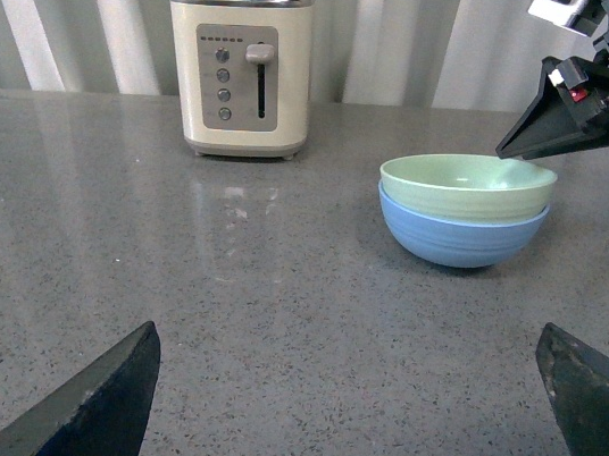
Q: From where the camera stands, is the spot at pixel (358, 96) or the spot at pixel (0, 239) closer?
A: the spot at pixel (0, 239)
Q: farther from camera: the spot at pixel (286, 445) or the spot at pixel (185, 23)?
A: the spot at pixel (185, 23)
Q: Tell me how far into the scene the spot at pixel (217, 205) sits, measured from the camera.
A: 0.464 m
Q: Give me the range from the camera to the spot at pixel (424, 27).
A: 0.744 m
